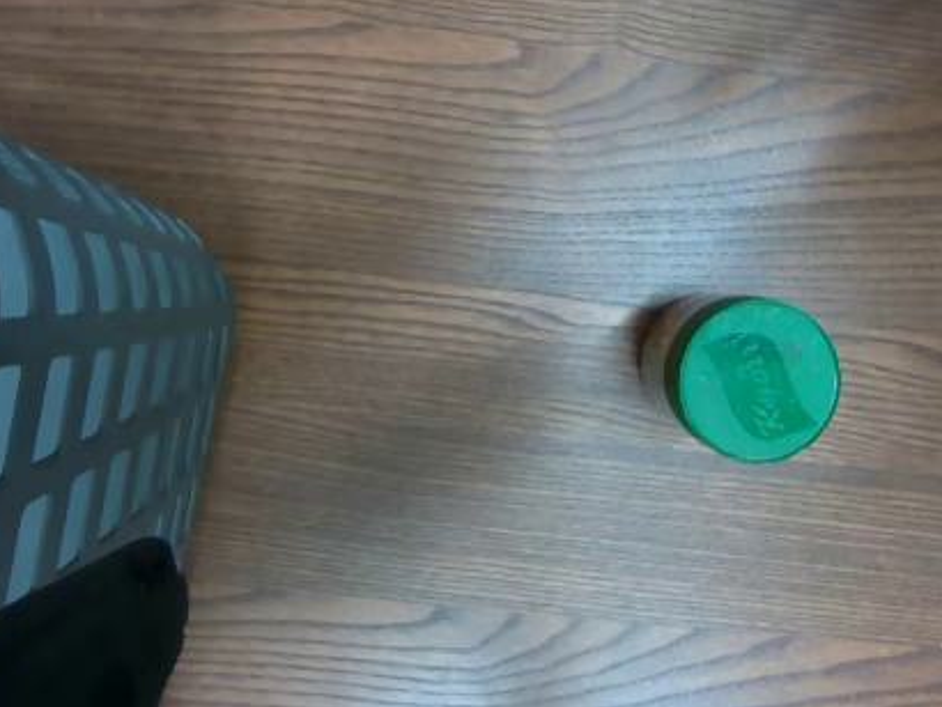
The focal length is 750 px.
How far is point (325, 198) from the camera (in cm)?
36.3
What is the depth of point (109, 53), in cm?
35.5
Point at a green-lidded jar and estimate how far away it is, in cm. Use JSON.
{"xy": [740, 366], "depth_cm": 29.2}
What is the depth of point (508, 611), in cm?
37.7
